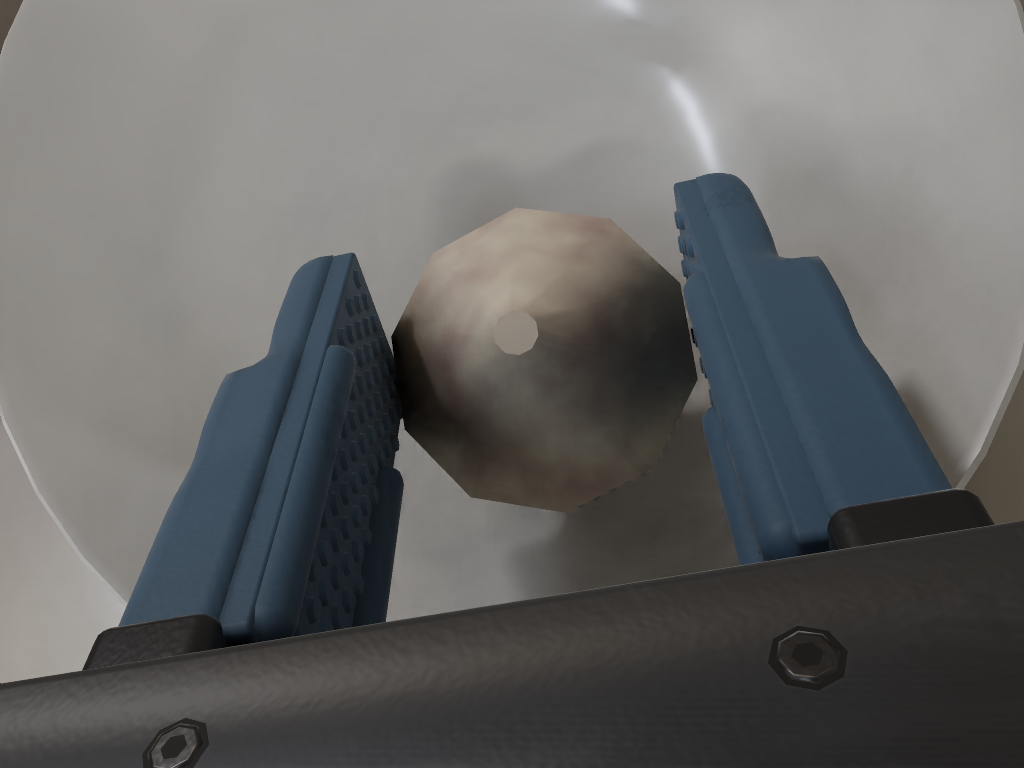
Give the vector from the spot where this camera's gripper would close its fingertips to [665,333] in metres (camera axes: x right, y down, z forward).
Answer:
(0.021, 0.007, -0.010)

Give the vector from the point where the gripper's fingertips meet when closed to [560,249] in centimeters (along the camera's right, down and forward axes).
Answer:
(0.4, -0.5, -1.2)

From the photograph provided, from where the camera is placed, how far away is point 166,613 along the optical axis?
90mm

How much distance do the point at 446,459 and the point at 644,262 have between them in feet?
0.14

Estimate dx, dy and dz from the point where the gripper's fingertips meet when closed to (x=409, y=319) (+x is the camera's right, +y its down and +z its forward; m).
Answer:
(-0.019, 0.005, -0.002)

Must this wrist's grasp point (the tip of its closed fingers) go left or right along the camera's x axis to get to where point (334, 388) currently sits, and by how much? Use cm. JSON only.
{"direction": "left", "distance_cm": 2.5}

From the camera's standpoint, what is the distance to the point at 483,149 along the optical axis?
0.19 meters

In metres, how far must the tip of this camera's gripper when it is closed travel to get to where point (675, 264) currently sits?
0.04

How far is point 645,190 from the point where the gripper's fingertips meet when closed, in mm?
47

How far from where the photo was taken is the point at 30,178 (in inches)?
6.66

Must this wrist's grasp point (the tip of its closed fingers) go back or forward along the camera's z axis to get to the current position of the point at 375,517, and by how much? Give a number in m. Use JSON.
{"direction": "back", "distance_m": 0.023}

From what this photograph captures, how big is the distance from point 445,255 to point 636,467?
4.5cm

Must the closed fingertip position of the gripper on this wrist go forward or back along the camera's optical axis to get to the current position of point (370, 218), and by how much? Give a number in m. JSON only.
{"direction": "forward", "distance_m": 0.041}

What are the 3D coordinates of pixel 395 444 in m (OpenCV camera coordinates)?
(-0.018, 0.009, 0.147)

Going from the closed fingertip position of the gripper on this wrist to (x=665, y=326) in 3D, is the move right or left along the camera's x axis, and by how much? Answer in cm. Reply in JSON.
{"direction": "right", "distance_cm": 2.1}

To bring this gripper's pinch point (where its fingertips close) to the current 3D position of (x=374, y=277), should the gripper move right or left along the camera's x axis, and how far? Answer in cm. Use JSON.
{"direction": "left", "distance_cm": 3.1}

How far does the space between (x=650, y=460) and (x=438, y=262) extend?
4.6 centimetres

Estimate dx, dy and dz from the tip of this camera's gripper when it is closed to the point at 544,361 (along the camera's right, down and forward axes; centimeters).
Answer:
(0.1, 1.2, -2.8)

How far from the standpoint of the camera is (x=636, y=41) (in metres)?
0.18

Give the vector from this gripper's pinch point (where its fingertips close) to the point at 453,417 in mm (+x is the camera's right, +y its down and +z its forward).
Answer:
(-12, 20, -12)
